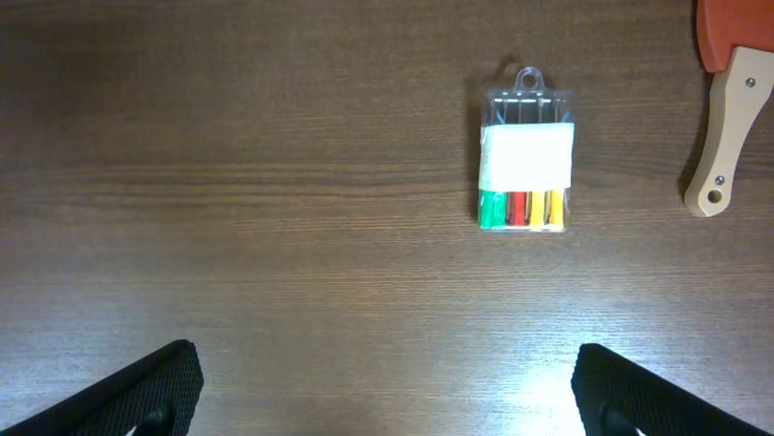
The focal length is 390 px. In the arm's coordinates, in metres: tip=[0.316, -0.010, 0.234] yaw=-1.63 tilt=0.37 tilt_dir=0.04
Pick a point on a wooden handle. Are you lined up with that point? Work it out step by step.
Wooden handle: pixel (740, 92)
Where the gripper would land: (396, 240)
Offset right in the image ≈ 0.264 m
Offset up in the image ≈ 0.120 m
Image right, in the arm's axes = (cos(yaw), sin(yaw)) = (cos(-1.63), sin(-1.63)) = (-0.059, -0.998)
Image up, in the arm's axes = (-sin(yaw), cos(yaw)) = (0.998, -0.059)
Move = offset right * image right + offset up * image up = 0.264 * (-0.059, -0.998) + 0.120 * (0.998, -0.059) = (0.104, -0.271) m
Goal = tip + move = (0.316, -0.010) + (0.104, -0.271) = (0.420, -0.281) m
Distance to move = sqrt(0.104^2 + (-0.271)^2) = 0.290 m
Lined up (within 0.02 m)? 0.290 >= 0.02, so no
